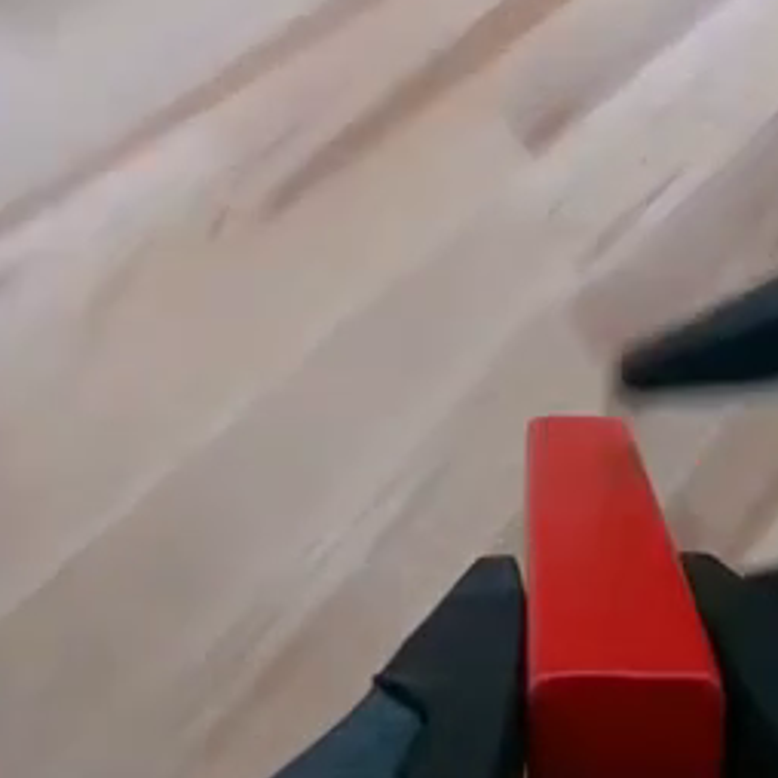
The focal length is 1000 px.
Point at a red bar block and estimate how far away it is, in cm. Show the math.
Position in the image: (626, 687)
Edges: (528, 679), (718, 679)
Apparent size = 718 - 528 = 190 px
Actual size: about 1.5 cm
Distance = focal length * actual size / apparent size = 1000 * 1.5 / 190 = 7.9 cm
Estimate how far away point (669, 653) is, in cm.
7.8
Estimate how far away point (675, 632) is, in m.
0.081
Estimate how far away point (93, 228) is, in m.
0.315
